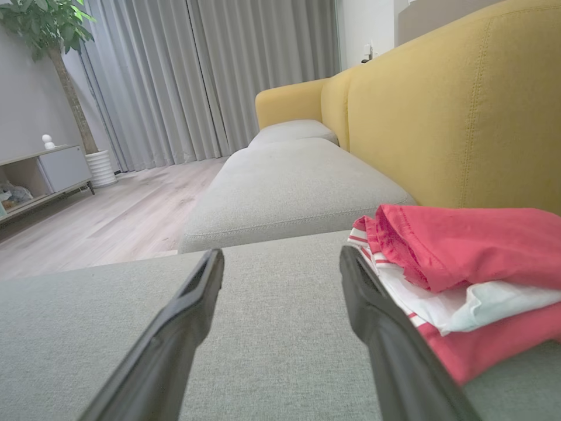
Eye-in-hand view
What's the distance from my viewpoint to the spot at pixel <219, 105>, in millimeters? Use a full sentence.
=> The depth of the spot at pixel <219, 105> is 3550 mm.
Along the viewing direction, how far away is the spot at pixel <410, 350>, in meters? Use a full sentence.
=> From the lens, the spot at pixel <410, 350> is about 0.067 m away.
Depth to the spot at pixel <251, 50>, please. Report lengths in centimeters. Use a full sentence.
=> The spot at pixel <251, 50> appears at a camera distance of 335.8 cm.
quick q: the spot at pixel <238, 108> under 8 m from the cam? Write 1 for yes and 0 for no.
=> 1
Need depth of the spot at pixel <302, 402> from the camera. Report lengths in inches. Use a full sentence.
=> The spot at pixel <302, 402> lies at roughly 7.2 in from the camera.
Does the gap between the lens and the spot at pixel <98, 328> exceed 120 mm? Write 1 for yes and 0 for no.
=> 1
